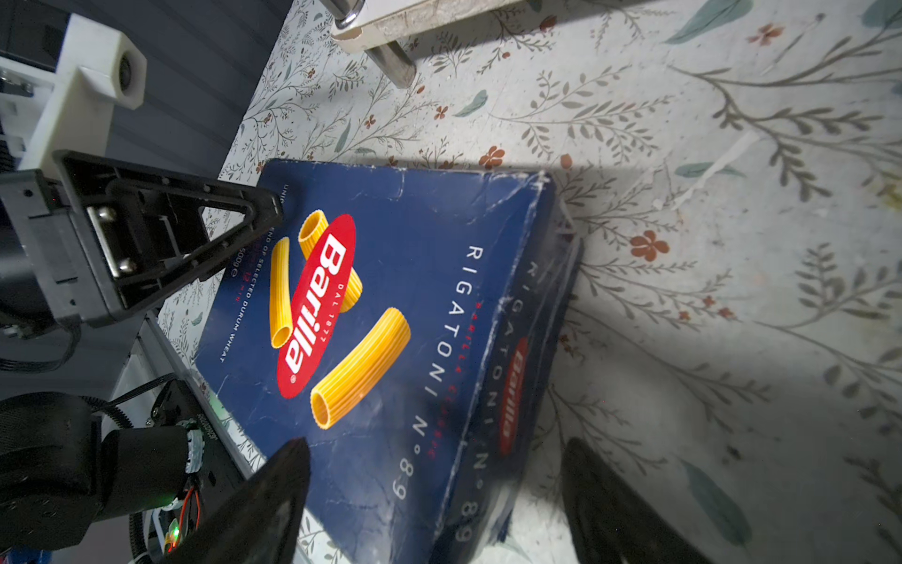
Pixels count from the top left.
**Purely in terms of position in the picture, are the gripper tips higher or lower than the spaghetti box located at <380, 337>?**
Lower

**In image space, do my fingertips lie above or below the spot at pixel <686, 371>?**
Below

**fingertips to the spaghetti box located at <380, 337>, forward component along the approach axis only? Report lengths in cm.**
3.8 cm

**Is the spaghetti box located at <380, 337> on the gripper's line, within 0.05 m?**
Yes

